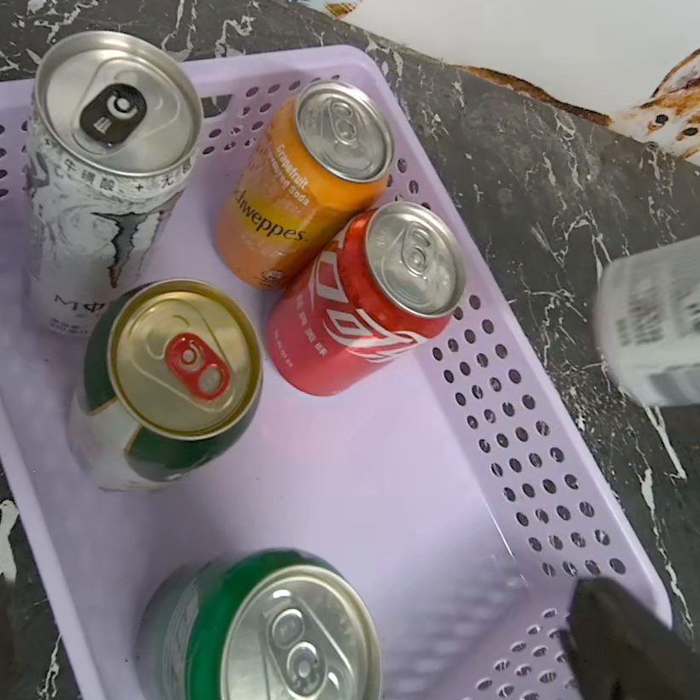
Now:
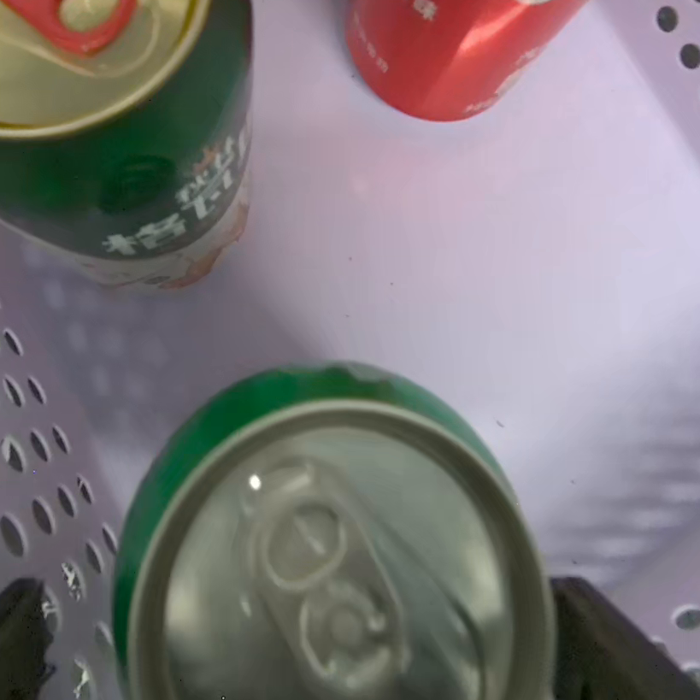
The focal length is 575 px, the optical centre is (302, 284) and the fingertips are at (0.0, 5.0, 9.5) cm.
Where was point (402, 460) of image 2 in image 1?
[327, 596]
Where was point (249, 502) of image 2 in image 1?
[265, 609]
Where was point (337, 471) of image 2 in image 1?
[301, 598]
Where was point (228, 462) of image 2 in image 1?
[260, 590]
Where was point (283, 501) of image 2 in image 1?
[279, 610]
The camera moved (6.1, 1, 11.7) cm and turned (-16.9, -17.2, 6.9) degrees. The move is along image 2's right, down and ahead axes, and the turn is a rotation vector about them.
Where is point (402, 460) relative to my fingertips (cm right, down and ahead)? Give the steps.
Match in image 1: (327, 596)
Lens distortion: small
Without the rotation = (327, 596) rotated by (16.9, 17.2, -6.9) degrees = (523, 399)
Disparity in x = 523 − 402 = 121 px
Pixels from centre = 523 − 302 = 221 px
Depth = (focal length × move right − pixels from centre × move ahead) ÷ disparity = (575 × 6.1 − 221 × 11.7) ÷ 121 = (3507.5 − 2585.7) ÷ 121 = 921.8 ÷ 121 = 7.6 cm
Right of the camera = (x − centre x) × depth ÷ focal length = (402 − 302) × 7.6 ÷ 575 = 1.3 cm
Down from the camera = (y − centre y) × depth ÷ focal length = (460 − 284) × 7.6 ÷ 575 = 2.3 cm
From the fingertips = (right, down, depth) − fingertips = (1.3, 2.3, 7.6) − (0.0, 5.0, 9.5) = (1.3, -2.7, -1.9) cm
If I closed now, would that point be between the fingertips? no
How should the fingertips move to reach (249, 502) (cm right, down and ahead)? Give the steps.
Match in image 1: (265, 609)
Lens distortion: small
Without the rotation = (265, 609) rotated by (16.9, 17.2, -6.9) degrees = (463, 410)
Disparity in x = 463 − 249 = 214 px
Pixels from centre = 463 − 302 = 161 px
Depth = (focal length × move right − pixels from centre × move ahead) ÷ disparity = (575 × 6.1 − 161 × 11.7) ÷ 214 = (3507.5 − 1883.7) ÷ 214 = 1623.8 ÷ 214 = 7.6 cm
Right of the camera ≈ -0.7 cm
Down from the camera ≈ 2.7 cm
From the fingertips = (right, down, depth) − fingertips = (-0.7, 2.7, 7.6) − (0.0, 5.0, 9.5) = (-0.7, -2.3, -1.9) cm
If I closed now, would that point be between the fingertips? no
